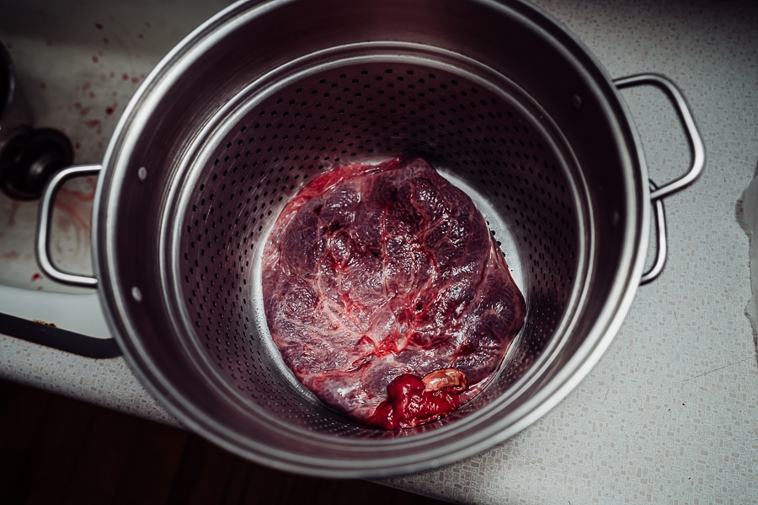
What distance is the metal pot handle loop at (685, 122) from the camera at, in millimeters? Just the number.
324
